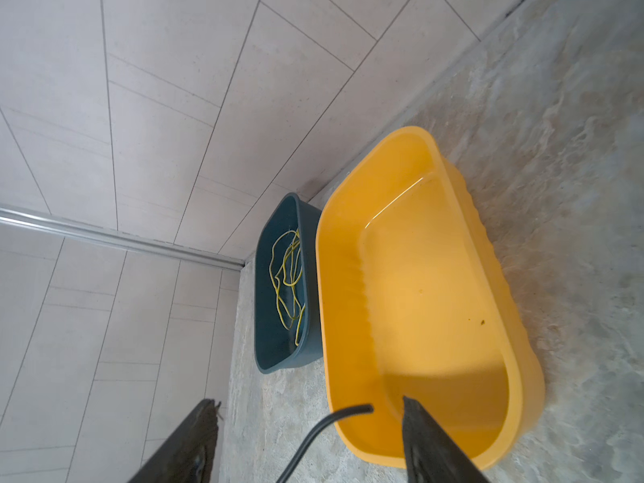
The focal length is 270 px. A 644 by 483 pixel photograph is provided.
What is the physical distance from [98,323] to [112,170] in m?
0.371

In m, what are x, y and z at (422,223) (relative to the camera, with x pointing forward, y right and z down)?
(0.282, 0.101, -0.015)

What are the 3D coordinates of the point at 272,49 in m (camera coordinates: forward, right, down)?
(0.317, -0.058, -0.201)

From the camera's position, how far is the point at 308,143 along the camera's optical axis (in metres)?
0.436

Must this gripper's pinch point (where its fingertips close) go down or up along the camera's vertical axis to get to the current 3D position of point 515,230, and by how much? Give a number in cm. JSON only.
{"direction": "up", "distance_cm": 6.3}

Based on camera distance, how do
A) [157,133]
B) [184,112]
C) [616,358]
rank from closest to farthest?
[616,358] < [184,112] < [157,133]

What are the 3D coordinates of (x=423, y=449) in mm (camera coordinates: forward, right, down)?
(71, 27, 52)

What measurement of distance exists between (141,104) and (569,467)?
53.7 cm

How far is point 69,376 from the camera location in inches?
22.10

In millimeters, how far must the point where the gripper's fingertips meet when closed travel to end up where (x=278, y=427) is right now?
413

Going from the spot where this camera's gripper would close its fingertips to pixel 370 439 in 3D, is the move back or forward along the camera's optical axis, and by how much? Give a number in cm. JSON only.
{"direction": "forward", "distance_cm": 12.6}

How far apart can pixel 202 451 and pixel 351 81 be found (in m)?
0.374

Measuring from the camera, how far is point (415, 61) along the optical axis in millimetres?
331

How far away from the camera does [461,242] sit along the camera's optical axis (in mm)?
243

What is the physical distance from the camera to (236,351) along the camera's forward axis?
0.675 metres

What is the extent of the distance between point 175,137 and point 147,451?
0.662m

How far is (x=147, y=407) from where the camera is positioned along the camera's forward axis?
61.6cm

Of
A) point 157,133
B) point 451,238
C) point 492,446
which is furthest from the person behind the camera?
point 157,133

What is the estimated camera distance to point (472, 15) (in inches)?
11.59

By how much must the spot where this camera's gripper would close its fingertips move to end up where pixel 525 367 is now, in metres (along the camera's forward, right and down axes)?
(0.056, 0.114, 0.007)

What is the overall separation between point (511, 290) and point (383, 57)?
0.269 m

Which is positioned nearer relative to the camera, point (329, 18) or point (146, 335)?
point (329, 18)

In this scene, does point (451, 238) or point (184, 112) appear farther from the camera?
point (184, 112)

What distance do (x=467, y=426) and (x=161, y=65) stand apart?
46.1cm

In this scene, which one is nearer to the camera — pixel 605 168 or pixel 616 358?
pixel 616 358

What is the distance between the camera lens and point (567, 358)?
0.173 metres

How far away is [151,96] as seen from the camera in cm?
36.2
